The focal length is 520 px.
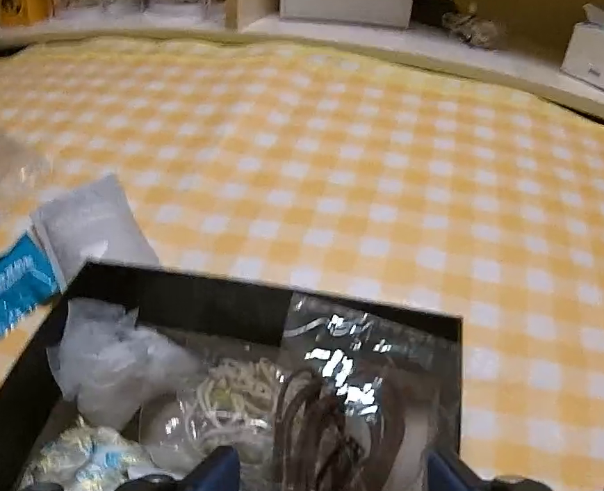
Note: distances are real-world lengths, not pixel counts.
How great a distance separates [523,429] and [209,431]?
0.552ft

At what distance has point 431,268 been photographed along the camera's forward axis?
13.48 inches

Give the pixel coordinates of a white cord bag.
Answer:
(233, 395)

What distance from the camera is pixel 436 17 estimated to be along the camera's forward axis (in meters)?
0.681

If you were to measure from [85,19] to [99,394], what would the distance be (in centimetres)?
72.2

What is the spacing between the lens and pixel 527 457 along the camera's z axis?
238mm

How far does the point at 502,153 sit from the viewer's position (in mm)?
456

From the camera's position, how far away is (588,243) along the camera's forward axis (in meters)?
0.369

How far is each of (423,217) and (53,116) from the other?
40.0cm

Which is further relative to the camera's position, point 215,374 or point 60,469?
point 215,374

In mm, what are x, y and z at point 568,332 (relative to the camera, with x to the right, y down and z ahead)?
(173, 53, 301)

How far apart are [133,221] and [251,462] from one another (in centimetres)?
21.8

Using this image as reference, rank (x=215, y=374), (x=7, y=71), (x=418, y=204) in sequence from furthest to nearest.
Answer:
(x=7, y=71), (x=418, y=204), (x=215, y=374)

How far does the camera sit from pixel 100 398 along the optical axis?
0.223 m

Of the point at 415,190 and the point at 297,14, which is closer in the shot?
the point at 415,190

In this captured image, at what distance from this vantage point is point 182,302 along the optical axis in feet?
0.862

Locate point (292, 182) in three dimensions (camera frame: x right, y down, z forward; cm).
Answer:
(-0.8, -5.1, 41.6)

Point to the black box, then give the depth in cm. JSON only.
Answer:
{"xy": [258, 298], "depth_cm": 25.2}

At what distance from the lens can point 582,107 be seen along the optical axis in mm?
541
